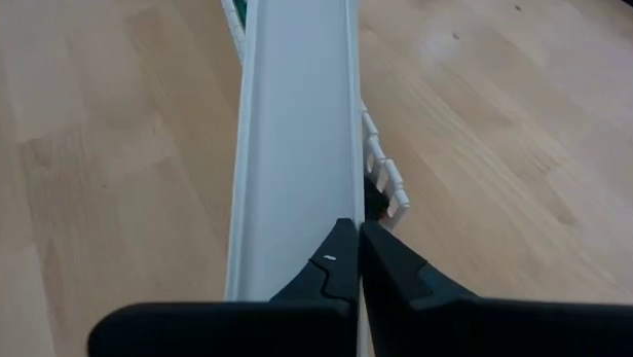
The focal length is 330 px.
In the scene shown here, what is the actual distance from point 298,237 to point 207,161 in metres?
0.12

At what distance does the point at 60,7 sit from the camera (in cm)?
28.6

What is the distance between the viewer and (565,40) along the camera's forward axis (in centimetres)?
27.5

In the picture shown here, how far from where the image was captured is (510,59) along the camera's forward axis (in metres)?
0.26

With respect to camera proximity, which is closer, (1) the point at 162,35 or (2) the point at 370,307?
(2) the point at 370,307

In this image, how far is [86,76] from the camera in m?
0.25

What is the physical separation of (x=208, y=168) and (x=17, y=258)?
0.11m

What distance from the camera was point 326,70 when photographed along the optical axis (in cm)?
14.5

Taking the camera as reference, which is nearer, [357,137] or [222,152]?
[357,137]

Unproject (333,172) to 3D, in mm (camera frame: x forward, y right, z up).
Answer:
(130, 7, 2)

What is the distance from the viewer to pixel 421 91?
0.806 ft

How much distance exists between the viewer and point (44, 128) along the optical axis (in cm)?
22.6

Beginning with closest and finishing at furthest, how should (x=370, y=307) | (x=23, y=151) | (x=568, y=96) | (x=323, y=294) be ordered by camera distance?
1. (x=323, y=294)
2. (x=370, y=307)
3. (x=23, y=151)
4. (x=568, y=96)

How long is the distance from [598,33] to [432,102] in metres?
0.18

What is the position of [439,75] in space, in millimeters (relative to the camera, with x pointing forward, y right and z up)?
(253, 94, 78)

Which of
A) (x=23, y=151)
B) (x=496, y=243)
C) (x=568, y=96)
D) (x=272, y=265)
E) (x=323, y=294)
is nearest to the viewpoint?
(x=323, y=294)

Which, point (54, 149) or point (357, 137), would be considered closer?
point (357, 137)

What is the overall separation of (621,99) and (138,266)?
1.142 ft

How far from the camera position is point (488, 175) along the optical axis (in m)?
0.21

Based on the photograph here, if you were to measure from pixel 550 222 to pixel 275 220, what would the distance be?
0.565 ft

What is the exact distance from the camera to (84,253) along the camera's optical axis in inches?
7.30

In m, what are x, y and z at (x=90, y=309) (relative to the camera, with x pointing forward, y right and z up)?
(0.172, -0.115, -0.067)

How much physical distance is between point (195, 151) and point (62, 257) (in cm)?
9.3
